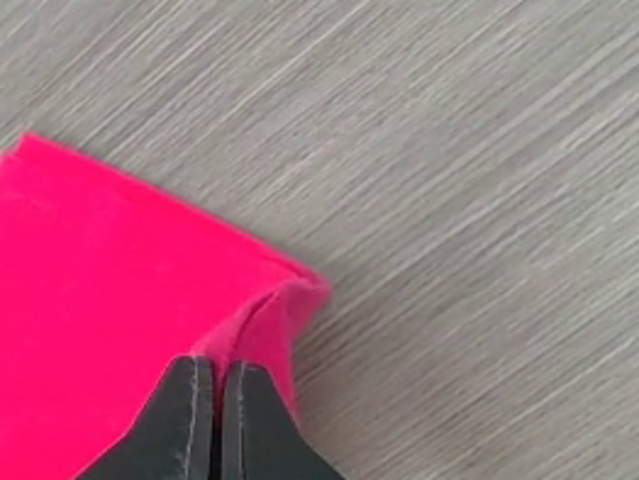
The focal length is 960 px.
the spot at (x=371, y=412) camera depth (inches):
13
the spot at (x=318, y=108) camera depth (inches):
14
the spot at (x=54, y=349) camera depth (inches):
15
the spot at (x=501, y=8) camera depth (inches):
14
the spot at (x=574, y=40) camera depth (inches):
13
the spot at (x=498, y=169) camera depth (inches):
13
